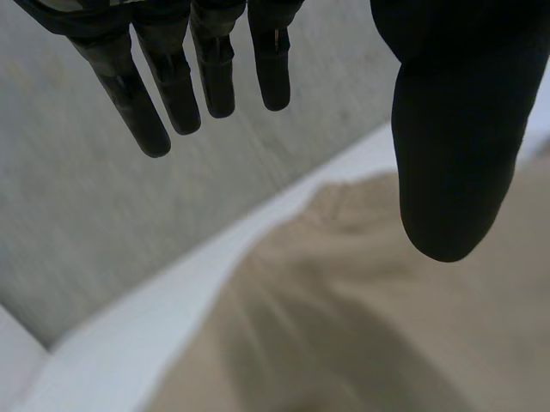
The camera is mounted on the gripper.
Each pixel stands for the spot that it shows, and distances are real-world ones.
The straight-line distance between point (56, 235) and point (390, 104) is 76.9 cm.
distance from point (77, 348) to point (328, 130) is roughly 65.5 cm
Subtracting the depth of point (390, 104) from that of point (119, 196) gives -15.2 cm.
